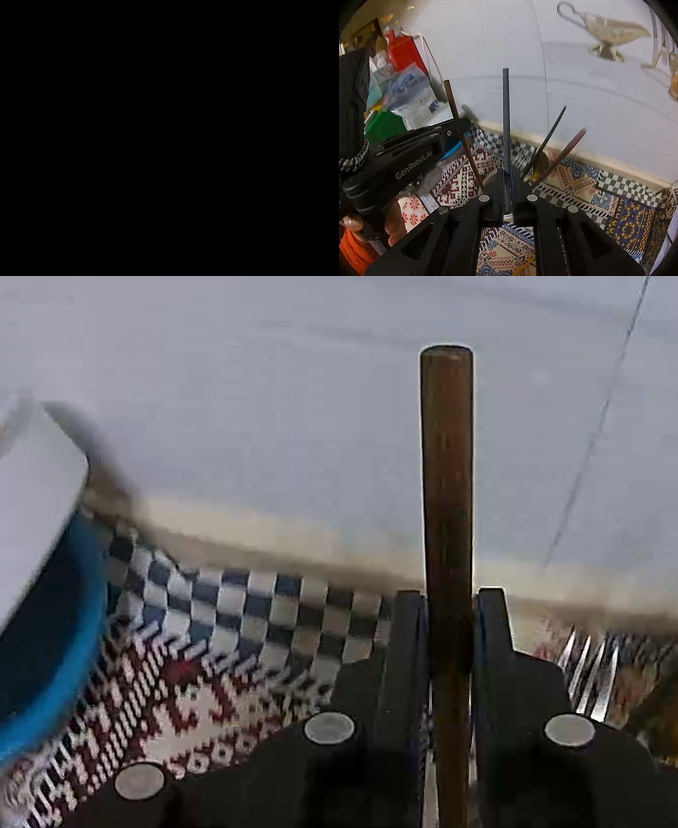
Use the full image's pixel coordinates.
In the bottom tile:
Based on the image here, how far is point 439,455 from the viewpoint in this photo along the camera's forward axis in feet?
0.32

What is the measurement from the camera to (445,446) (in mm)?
95

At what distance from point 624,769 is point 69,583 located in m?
0.29

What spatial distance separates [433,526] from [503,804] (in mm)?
49

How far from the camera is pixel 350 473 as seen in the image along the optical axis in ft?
0.97

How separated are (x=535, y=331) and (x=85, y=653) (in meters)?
0.24

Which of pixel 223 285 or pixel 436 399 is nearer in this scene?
pixel 436 399

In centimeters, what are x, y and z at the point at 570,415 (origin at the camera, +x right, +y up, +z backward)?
(9.6, 5.6, -24.0)

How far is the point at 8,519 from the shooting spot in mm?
199

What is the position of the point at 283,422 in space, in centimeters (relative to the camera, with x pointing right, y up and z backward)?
(-2.6, 5.9, -28.2)

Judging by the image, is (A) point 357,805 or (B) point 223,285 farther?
(B) point 223,285

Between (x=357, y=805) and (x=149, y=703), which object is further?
(x=149, y=703)

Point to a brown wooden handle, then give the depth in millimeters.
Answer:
(446, 490), 99 millimeters

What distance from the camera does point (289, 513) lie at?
33.0 cm

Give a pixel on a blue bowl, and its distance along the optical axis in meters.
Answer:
(49, 662), 0.275 meters

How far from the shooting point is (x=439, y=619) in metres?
0.11

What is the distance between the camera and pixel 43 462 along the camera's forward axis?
224mm

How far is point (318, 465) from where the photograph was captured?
298mm

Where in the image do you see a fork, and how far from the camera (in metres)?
[588, 670], 0.318 metres

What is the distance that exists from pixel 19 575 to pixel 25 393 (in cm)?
16.1
